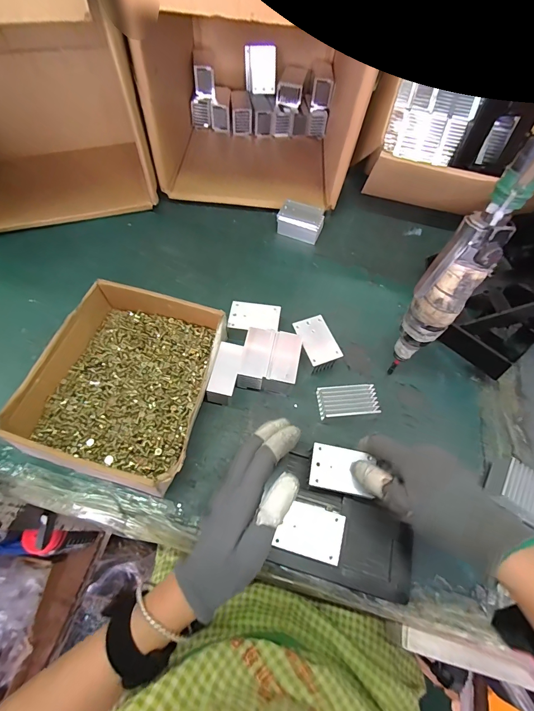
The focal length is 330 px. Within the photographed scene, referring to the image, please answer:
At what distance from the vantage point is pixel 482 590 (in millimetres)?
333

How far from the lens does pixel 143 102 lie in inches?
17.23

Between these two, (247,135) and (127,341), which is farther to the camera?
(247,135)

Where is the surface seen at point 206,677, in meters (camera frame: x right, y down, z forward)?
(-0.050, 0.266, 0.276)

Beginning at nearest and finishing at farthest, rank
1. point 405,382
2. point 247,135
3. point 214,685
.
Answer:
point 214,685
point 405,382
point 247,135

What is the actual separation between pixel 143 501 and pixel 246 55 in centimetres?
74.9

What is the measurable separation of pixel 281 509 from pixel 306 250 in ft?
1.27

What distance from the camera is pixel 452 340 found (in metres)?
0.47

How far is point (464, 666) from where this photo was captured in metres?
0.36

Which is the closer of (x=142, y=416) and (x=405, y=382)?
(x=142, y=416)

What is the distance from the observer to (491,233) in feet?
0.88

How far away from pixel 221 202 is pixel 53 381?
1.256ft

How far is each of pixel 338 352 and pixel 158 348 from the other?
22.9 centimetres

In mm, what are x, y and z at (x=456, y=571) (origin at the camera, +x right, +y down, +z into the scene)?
(192, 220, 339)

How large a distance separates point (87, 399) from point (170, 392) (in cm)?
9.7

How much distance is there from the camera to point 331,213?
1.863 ft

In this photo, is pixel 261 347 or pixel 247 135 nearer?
pixel 261 347

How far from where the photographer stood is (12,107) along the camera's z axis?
1.717 feet

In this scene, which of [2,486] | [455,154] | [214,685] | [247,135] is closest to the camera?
[214,685]

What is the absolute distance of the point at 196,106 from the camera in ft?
2.02

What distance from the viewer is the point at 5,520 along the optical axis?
395mm

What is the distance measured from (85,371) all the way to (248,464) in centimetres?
24.8

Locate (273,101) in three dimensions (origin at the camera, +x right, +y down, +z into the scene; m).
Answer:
(0.012, -0.476, 0.627)
